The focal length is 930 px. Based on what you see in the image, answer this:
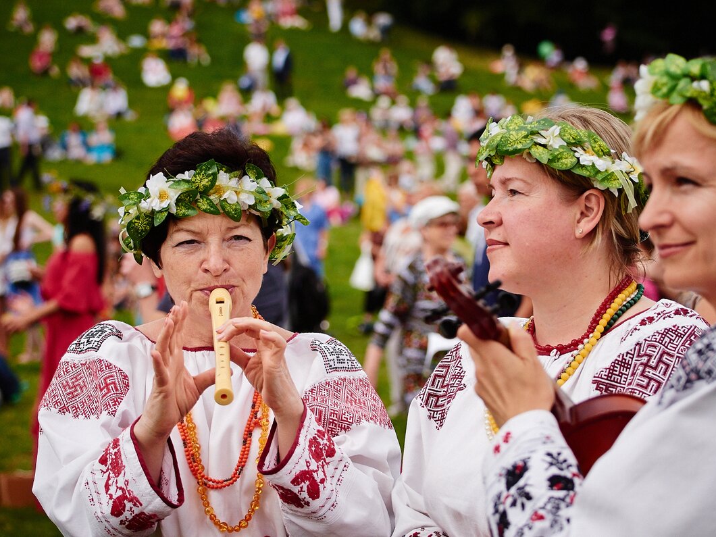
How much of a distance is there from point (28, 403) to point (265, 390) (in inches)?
314

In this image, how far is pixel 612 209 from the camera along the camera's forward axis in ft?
9.78

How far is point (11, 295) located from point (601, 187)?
35.0ft

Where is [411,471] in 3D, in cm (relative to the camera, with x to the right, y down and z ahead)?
(18, 66, 302)

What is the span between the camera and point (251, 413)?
3.14 m

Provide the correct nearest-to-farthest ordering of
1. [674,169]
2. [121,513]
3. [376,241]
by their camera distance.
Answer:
[674,169] → [121,513] → [376,241]

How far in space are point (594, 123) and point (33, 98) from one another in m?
31.4

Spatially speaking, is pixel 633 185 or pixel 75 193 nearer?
pixel 633 185

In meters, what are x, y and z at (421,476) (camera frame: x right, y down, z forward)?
(0.21, 0.68, 3.01)

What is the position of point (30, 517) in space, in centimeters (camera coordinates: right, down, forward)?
(-239, 182, 677)

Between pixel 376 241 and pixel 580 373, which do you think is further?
pixel 376 241

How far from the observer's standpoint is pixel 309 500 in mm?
2794

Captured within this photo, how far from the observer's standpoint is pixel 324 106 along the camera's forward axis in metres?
33.3

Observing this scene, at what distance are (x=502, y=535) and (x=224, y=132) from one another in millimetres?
2009

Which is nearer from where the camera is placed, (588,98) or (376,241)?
(376,241)

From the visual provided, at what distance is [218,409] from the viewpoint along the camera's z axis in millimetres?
3176

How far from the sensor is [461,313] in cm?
211

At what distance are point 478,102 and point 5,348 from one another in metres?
22.4

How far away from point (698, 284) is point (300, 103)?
106ft

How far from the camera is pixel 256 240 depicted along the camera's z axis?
10.7ft

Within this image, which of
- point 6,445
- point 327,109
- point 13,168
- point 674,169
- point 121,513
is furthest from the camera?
point 327,109

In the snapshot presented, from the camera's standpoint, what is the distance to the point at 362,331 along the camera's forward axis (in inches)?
511

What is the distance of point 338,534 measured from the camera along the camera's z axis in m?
2.90
